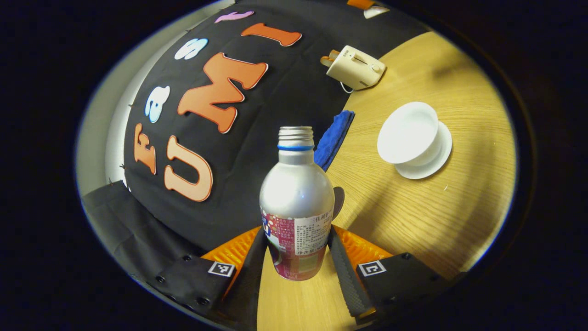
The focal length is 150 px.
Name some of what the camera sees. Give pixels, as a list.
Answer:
- silver water bottle (296, 192)
- teacup (409, 133)

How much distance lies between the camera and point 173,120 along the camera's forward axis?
49.9 cm

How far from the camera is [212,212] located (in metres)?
0.599

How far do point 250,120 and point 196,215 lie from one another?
0.588 metres

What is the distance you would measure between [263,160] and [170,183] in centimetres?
54.8

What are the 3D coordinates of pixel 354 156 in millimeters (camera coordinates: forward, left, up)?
(333, -148, 33)

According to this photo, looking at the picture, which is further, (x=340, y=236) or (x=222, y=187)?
(x=222, y=187)

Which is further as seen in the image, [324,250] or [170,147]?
[170,147]

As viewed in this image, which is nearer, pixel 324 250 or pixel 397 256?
pixel 397 256

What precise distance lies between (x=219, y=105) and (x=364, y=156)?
1.858 feet

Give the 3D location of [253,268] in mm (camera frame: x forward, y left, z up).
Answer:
(80, 29, -82)

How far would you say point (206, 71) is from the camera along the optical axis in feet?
1.455

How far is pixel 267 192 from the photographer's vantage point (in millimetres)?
105

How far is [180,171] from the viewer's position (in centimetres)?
56.3

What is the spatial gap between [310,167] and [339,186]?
248 mm

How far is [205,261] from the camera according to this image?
63 millimetres

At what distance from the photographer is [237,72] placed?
1.550ft

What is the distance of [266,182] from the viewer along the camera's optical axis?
0.110 meters
